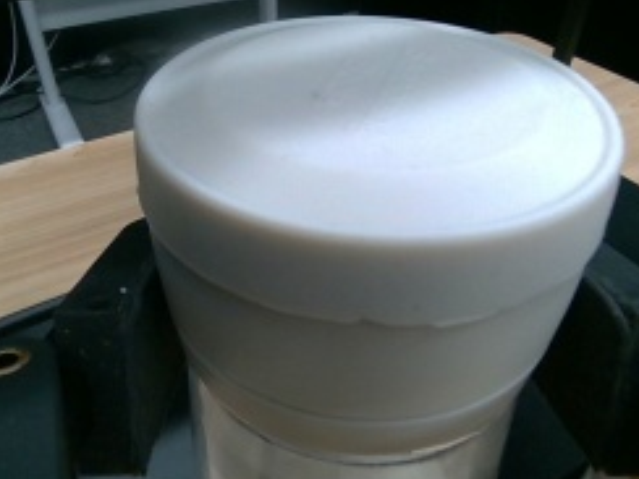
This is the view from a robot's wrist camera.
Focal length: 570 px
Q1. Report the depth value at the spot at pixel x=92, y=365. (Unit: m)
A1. 0.067

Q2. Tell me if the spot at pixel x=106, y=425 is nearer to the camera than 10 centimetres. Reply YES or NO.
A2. YES.

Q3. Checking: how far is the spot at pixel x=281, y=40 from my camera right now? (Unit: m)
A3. 0.064

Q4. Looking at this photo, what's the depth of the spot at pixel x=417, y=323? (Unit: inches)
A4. 1.8

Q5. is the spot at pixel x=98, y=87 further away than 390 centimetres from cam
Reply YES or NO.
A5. NO.

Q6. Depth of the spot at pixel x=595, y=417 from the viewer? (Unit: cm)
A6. 7.6

